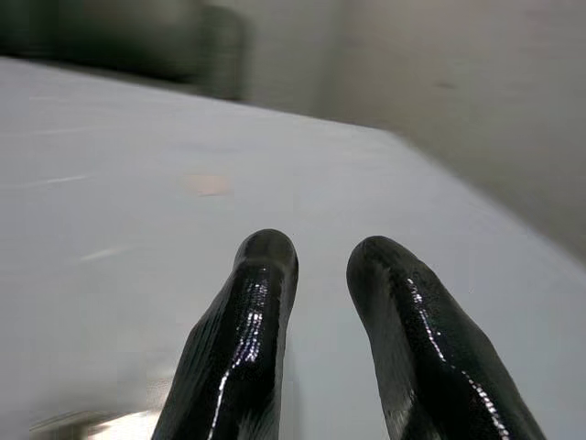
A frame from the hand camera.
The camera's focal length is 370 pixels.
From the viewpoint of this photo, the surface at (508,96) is 76 centimetres away.
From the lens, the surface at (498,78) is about 77 centimetres away.
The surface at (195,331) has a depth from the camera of 7 centimetres.
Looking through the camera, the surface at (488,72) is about 78 centimetres away.
